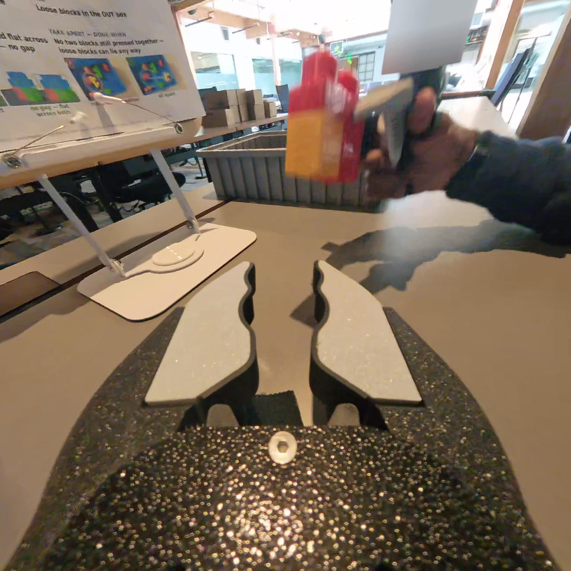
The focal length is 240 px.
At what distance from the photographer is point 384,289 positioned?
0.266 metres

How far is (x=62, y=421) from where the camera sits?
18.4 centimetres

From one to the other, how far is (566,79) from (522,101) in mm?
3556

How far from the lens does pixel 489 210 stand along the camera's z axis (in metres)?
0.301

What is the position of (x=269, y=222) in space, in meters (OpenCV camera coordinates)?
(-0.029, -0.115, 0.440)

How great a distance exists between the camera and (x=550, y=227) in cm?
28.0

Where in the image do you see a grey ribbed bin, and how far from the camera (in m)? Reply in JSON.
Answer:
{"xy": [247, 154], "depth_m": 0.478}

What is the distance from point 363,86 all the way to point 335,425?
6.490 meters

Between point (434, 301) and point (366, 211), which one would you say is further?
point (366, 211)

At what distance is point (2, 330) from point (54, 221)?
3572mm

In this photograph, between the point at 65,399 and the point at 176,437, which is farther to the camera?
the point at 65,399

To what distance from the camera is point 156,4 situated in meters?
0.286

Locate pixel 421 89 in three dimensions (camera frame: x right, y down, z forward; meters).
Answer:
(0.111, -0.160, 0.196)

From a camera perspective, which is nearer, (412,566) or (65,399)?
(412,566)

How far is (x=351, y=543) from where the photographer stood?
0.038 metres

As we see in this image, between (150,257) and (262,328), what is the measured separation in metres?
0.234

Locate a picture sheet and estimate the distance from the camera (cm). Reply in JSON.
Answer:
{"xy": [92, 62], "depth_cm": 26.6}

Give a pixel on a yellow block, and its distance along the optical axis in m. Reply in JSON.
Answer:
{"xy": [312, 145], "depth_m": 0.168}

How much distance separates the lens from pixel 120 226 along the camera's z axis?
49.5 cm

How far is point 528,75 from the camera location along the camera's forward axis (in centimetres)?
358.5
